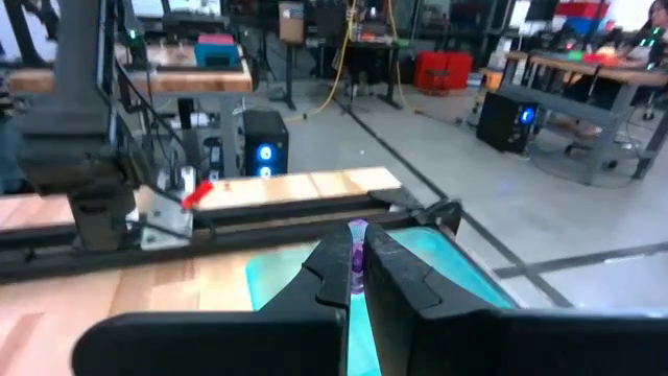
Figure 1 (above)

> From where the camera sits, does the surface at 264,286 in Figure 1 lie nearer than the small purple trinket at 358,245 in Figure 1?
No.
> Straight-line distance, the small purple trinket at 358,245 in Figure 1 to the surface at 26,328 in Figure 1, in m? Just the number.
0.343
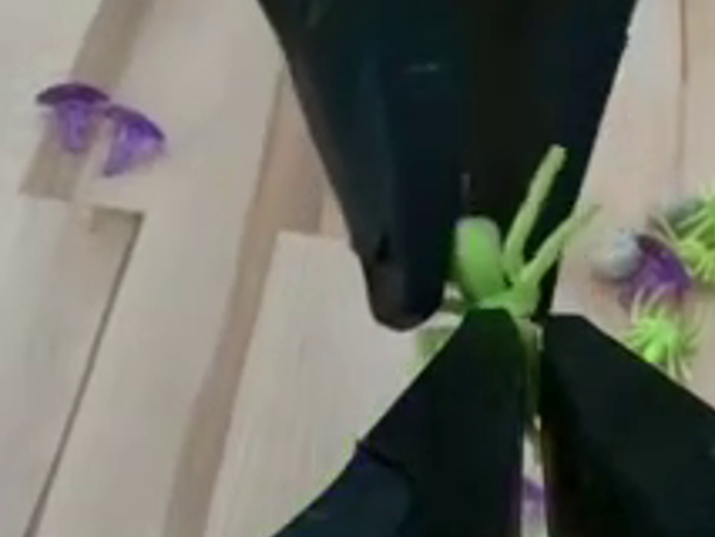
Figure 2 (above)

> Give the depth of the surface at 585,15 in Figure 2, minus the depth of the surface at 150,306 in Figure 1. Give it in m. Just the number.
-0.192
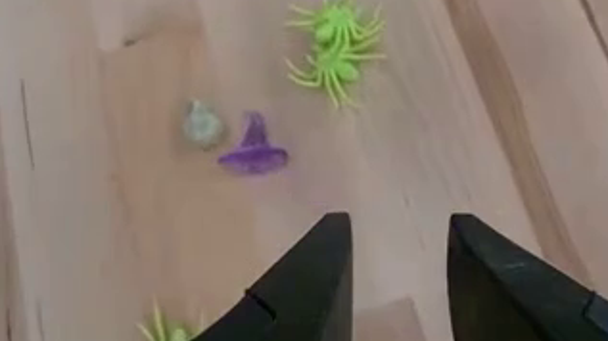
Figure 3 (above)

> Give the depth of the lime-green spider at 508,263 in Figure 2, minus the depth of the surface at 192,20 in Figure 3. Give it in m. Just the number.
-0.124
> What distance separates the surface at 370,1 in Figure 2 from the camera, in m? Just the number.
0.113
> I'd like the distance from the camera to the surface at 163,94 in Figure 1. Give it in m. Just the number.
1.203
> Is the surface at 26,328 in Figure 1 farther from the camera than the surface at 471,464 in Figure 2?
Yes.
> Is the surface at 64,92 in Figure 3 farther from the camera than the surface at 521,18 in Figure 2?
Yes.
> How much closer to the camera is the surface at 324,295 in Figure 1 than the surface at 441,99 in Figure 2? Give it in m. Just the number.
0.051
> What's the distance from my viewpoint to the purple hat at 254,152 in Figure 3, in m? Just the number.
0.221
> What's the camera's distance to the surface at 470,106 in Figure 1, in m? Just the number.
4.524
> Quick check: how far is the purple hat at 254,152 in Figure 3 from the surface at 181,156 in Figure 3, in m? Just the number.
0.028
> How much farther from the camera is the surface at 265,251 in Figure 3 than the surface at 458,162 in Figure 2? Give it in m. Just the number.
0.099
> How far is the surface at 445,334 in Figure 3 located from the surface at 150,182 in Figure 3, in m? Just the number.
0.116
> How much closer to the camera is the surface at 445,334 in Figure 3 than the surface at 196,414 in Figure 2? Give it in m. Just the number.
0.126
